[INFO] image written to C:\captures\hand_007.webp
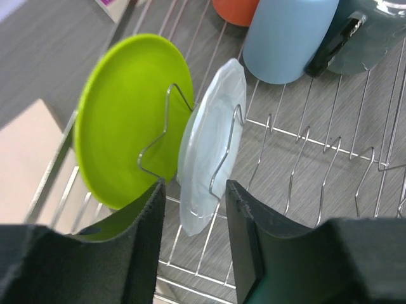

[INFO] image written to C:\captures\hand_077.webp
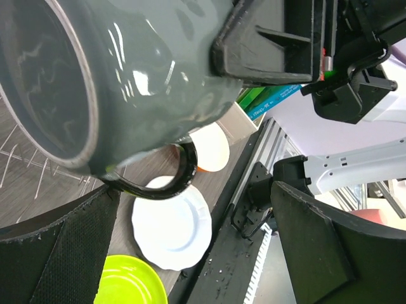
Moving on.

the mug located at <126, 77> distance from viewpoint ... 76 mm
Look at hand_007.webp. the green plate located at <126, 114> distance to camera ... 197 mm
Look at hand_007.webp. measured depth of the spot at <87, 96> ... 151 mm
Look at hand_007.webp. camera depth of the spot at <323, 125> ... 307 mm
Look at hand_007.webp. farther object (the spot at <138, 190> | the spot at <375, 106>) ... The spot at <375, 106>
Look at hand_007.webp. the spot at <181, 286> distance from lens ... 274 mm
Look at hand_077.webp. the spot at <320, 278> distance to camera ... 89 mm
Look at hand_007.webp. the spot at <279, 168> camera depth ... 299 mm
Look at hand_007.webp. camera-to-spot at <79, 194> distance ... 288 mm
